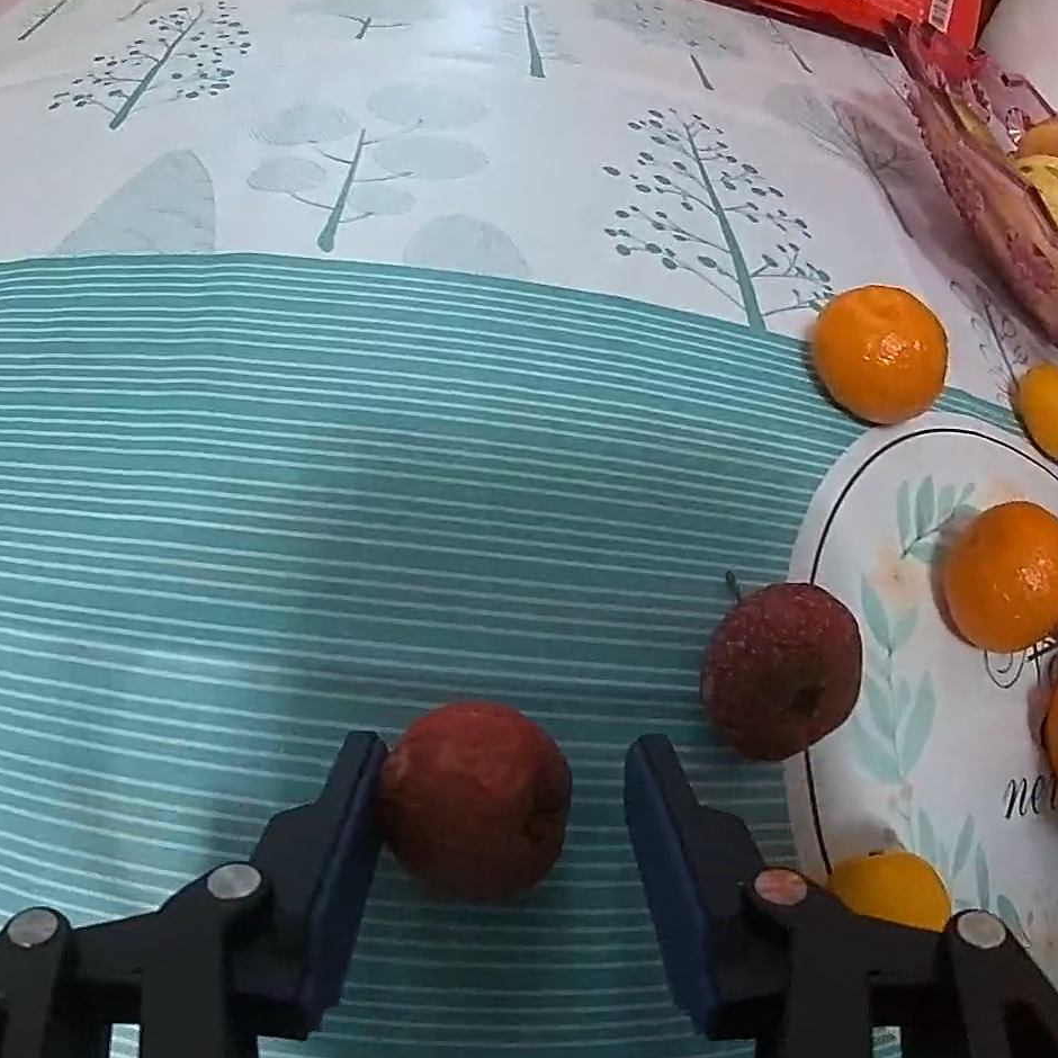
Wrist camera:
Planning a pinch grasp: is the dark red hawthorn-like fruit seen at (476,799) narrower than the 0.05 m finger gap? Reply YES or NO.
YES
What's the straight distance from the teal tablecloth seen at (50,549) over to the dark red hawthorn-like fruit seen at (476,799)? No need to be exact.
0.11 m
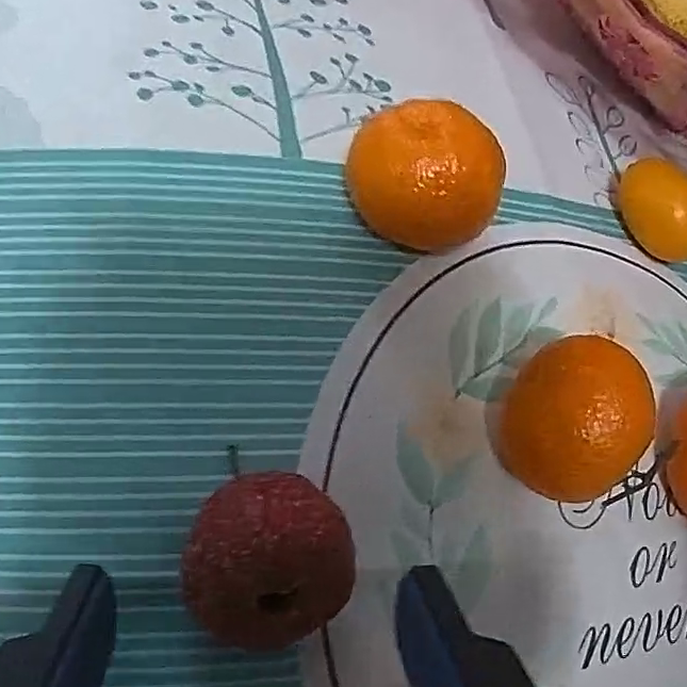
Planning a pinch grasp: is the rough red fruit seen at (267,560) narrower than the 0.02 m finger gap? Reply YES or NO.
NO
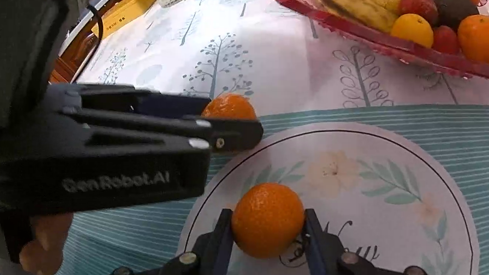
Planning a pinch grasp: is the smooth orange seen at (268,220) narrower than the 0.01 m finger gap? Reply YES or NO.
NO
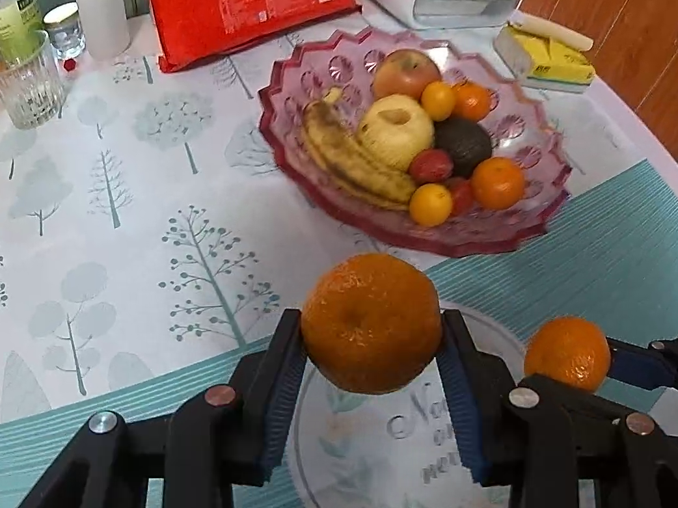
Planning a pinch grasp: is the dimpled orange seen at (369,332) narrower than the 0.02 m finger gap? Reply YES or NO.
NO
